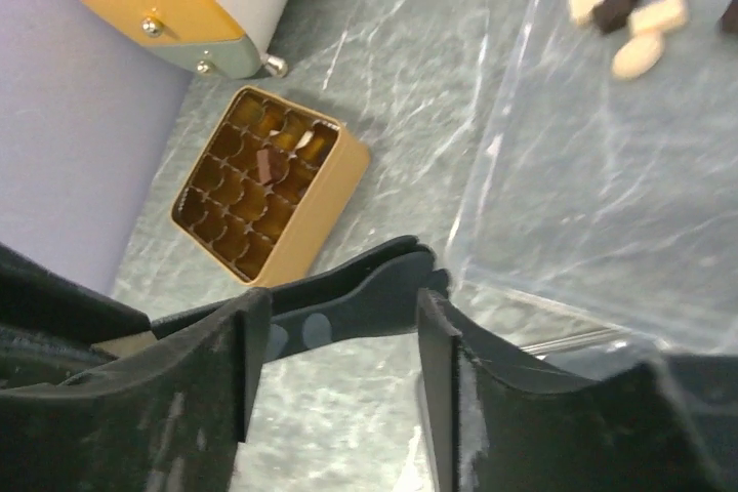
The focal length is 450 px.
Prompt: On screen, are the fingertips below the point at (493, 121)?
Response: yes

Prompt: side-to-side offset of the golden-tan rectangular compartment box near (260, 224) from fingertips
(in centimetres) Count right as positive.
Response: -9.6

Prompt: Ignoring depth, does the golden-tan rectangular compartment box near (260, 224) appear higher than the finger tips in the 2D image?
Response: yes

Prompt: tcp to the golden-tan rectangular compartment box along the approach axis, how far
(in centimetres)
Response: 22.2

